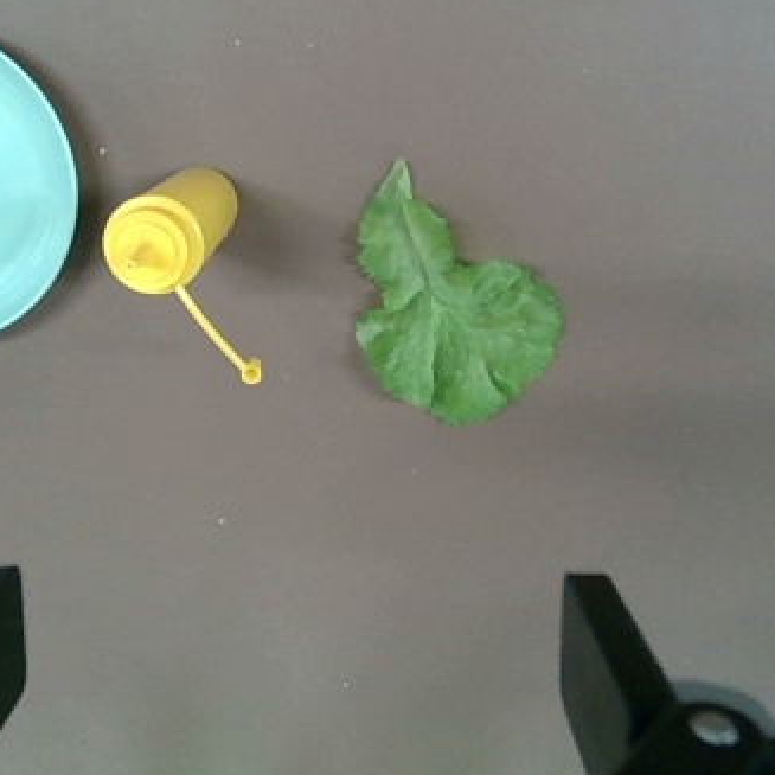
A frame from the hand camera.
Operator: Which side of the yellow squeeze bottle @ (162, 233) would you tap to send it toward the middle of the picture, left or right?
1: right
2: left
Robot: 2
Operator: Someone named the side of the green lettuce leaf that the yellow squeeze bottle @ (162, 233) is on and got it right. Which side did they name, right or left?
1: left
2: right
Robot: 1
